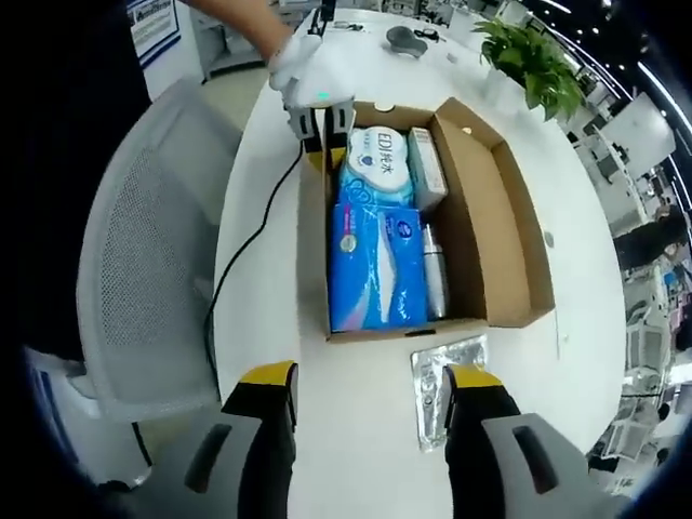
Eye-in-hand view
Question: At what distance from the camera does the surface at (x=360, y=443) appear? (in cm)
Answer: Its depth is about 21.9 centimeters.

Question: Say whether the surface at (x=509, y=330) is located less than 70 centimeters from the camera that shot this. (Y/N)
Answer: Y.

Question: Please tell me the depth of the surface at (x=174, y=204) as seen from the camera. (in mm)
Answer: Around 234 millimeters.

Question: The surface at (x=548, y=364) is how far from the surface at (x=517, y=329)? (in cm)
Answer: About 12.9 centimeters.

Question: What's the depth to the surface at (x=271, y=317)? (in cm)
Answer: The surface at (x=271, y=317) sits about 24.5 centimeters away.

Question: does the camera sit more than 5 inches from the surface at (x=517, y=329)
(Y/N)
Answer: Y.

